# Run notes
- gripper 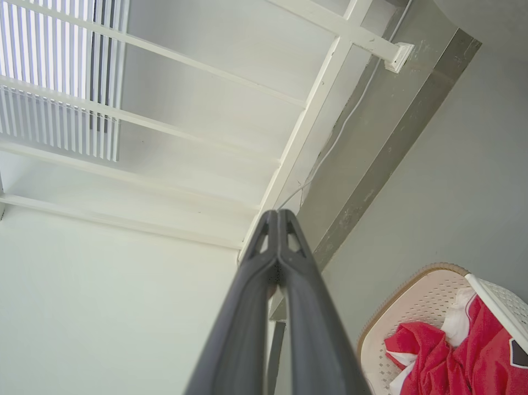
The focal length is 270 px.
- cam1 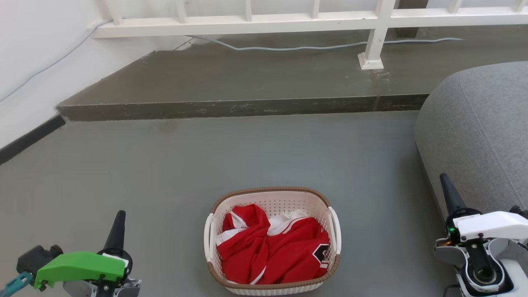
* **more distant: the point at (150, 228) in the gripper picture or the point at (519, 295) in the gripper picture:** the point at (150, 228) in the gripper picture
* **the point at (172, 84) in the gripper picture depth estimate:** 35.6 in
